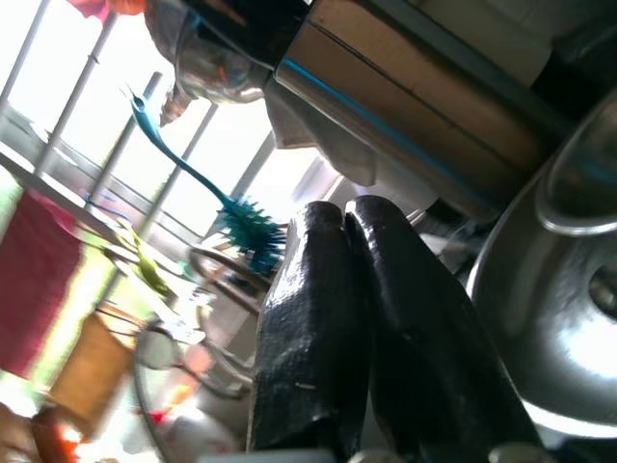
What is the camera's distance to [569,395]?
15.3 cm

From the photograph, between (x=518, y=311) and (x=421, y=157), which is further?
(x=421, y=157)

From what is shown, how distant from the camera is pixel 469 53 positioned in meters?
0.268

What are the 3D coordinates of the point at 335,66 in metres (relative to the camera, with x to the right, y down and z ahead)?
(0.020, -0.126, 0.292)

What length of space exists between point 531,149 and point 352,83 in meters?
0.139

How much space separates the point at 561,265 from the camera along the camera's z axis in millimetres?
199

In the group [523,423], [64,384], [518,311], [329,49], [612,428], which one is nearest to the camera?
[523,423]

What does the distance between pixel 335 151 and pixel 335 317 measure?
13.92 inches

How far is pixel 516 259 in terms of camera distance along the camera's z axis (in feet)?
0.724

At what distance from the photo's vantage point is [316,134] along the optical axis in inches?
15.76

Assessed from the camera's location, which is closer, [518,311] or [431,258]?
[431,258]

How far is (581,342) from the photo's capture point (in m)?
0.164

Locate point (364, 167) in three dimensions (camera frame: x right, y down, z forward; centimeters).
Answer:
(5.8, -6.6, 39.6)

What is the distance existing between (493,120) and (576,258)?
0.125 meters

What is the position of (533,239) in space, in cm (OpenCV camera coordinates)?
(12.9, 0.4, 21.9)

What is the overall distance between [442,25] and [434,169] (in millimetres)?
103

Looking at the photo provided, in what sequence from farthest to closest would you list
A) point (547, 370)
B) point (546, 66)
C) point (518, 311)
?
point (546, 66)
point (518, 311)
point (547, 370)

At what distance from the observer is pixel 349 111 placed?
0.304 m

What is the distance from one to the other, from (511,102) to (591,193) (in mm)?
117

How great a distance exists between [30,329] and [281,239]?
2.216 ft

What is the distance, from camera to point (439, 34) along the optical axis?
10.60 inches

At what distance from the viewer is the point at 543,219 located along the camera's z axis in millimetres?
178
